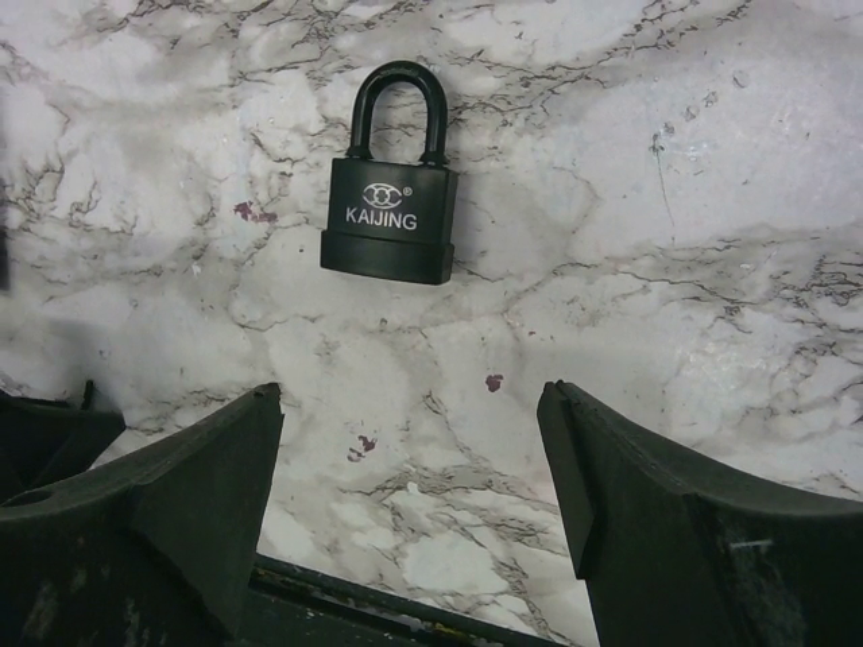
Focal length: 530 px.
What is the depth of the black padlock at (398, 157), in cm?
21.6
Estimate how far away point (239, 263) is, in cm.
27.7
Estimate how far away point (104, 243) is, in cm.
30.2
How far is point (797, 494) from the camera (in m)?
0.071
